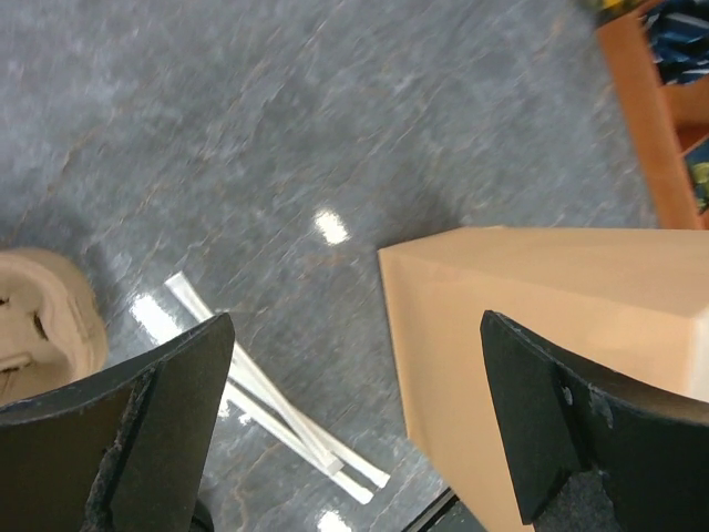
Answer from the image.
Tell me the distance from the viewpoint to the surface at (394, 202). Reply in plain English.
Looks like 43.3 cm.
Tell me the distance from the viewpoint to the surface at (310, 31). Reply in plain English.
Looks like 38.7 cm.
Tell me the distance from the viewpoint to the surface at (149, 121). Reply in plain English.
Looks like 34.8 cm.
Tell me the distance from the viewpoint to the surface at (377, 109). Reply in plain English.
Looks like 41.6 cm.
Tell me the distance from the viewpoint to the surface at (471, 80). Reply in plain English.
Looks like 45.0 cm.
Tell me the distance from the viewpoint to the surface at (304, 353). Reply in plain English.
Looks like 41.5 cm.
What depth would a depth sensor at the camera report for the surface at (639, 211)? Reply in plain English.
55.9 cm from the camera.
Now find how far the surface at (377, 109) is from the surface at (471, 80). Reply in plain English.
11.4 cm or so.
